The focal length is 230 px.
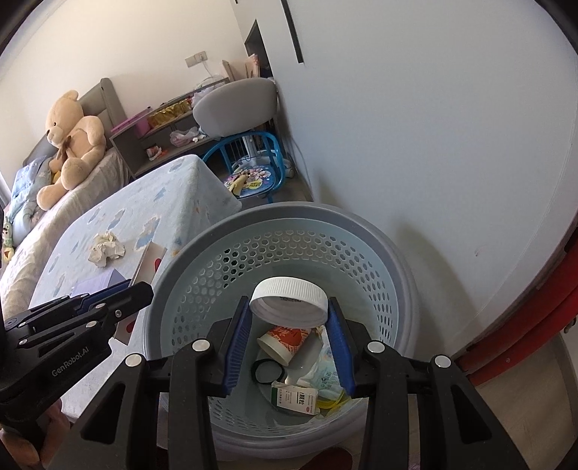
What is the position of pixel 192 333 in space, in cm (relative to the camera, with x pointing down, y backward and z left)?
(12.0, -24.9, 12.0)

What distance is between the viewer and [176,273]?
243 mm

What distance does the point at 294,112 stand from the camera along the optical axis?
2.310 ft

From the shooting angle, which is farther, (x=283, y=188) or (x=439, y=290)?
(x=283, y=188)

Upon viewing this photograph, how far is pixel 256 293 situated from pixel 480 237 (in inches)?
7.06

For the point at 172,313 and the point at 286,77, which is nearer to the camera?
the point at 172,313

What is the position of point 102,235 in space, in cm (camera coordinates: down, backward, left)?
(-0.4, -34.6, 36.9)

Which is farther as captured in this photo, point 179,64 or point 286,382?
point 179,64

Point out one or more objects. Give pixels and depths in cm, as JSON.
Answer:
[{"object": "gray basket", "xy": [363, 226], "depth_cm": 22.4}, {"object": "white lid", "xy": [288, 301], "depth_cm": 10.9}]

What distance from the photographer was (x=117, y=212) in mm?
495

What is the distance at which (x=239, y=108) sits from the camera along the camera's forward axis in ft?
2.71

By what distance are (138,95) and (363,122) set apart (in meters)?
2.02

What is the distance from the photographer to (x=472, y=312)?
16.3 cm

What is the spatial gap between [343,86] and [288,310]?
33.6 centimetres

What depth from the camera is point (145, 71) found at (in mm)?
1262

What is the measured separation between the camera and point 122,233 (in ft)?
1.30

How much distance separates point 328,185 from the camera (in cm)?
63.4

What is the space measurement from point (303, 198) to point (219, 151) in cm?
58.8
